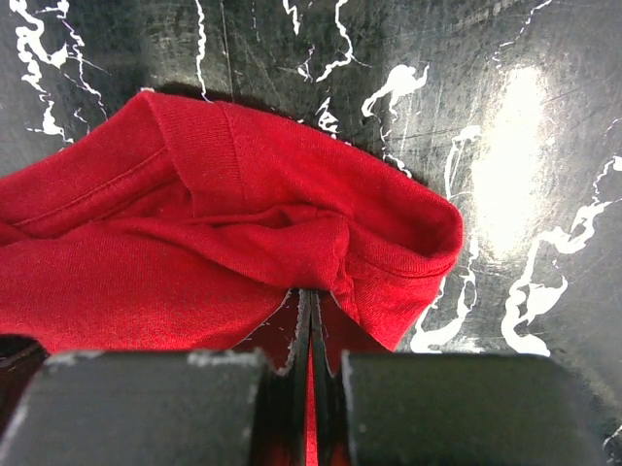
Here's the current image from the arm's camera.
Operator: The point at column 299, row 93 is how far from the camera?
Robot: roughly 12.4 centimetres
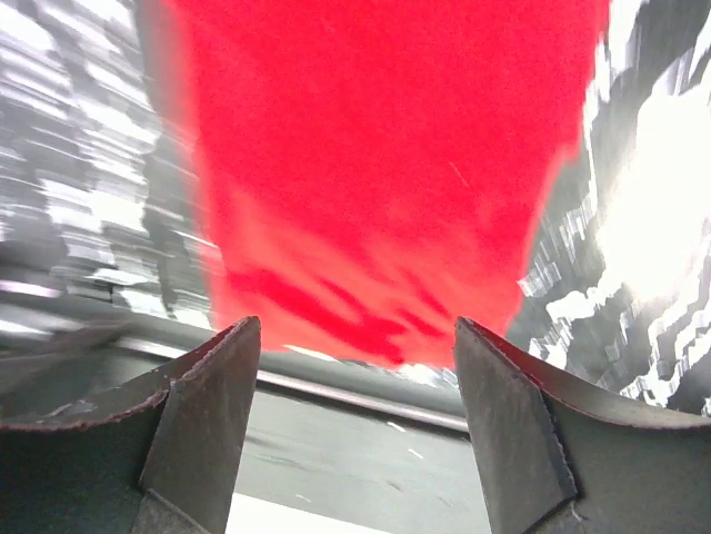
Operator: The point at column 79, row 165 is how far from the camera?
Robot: roughly 27.9 centimetres
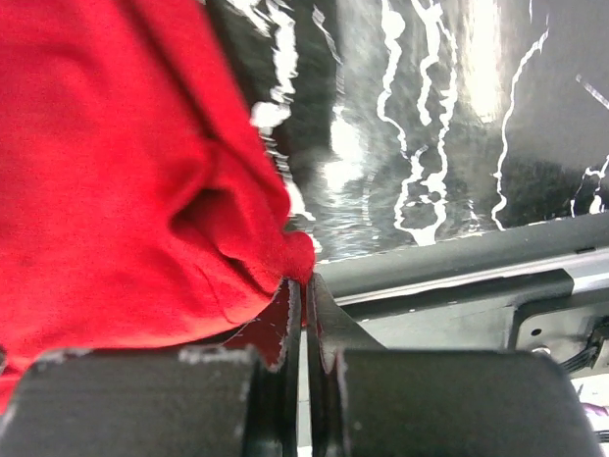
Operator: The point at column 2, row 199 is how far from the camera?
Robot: roughly 13.1 centimetres
